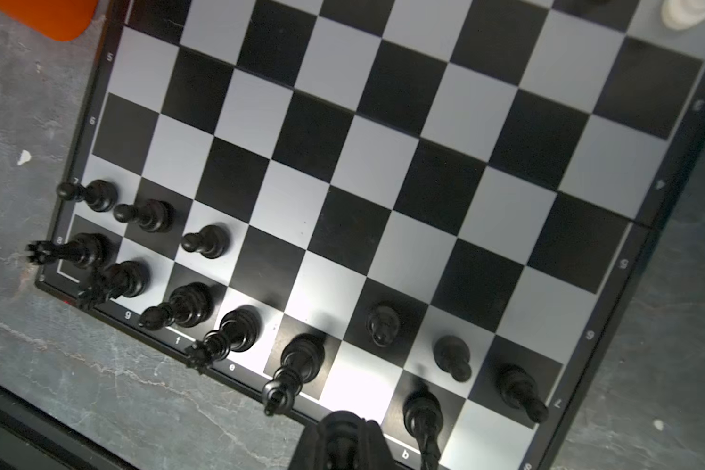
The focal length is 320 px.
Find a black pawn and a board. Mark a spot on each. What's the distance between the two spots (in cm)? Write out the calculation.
Black pawn: pixel (517, 384), depth ≈ 13.5 cm
Board: pixel (436, 143), depth ≈ 14.2 cm
Difference in the image plane ≈ 10.4 cm
Depth difference = 14.2 - 13.5 = 0.7 cm
Straight-line distance = √(difference in the image plane² + depth difference²) = √(10.4² + 0.7²) = 10.4 cm
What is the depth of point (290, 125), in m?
0.151
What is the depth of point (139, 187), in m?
0.164
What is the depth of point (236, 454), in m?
0.183
